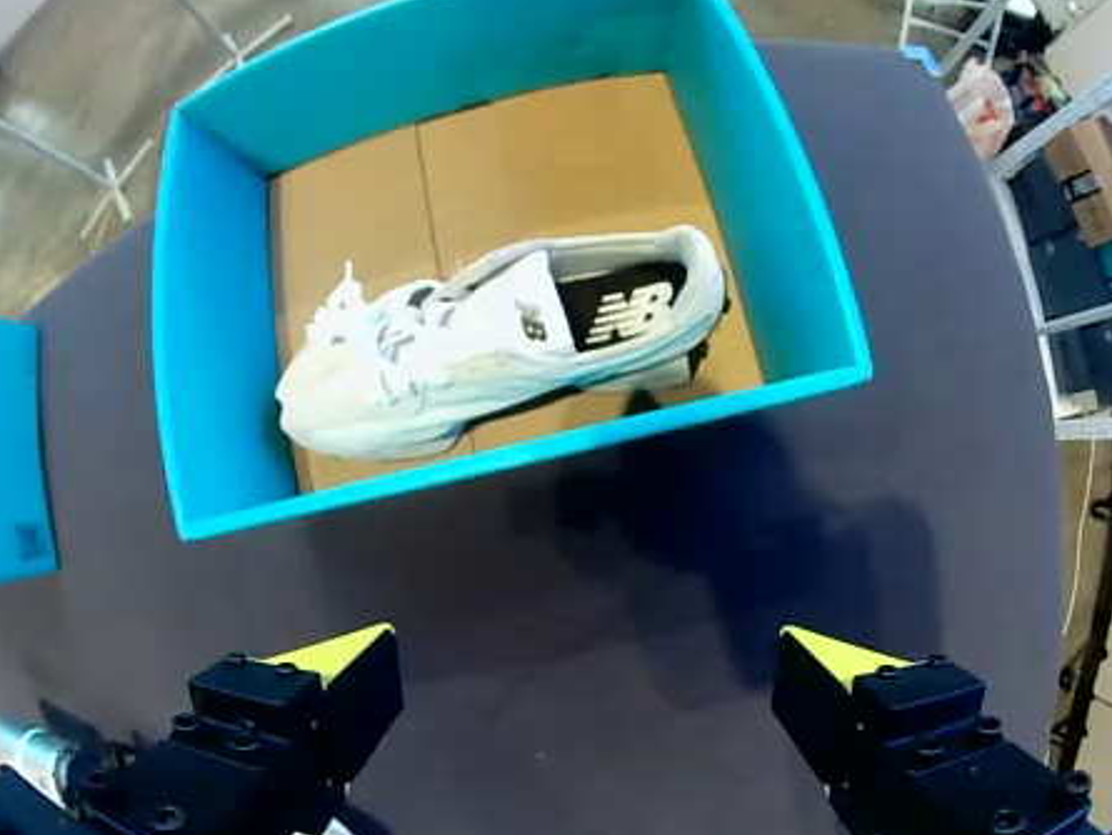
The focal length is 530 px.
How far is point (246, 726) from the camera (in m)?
0.062
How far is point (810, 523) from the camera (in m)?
0.363
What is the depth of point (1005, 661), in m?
0.363
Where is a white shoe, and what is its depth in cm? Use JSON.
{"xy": [506, 343], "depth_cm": 25.2}
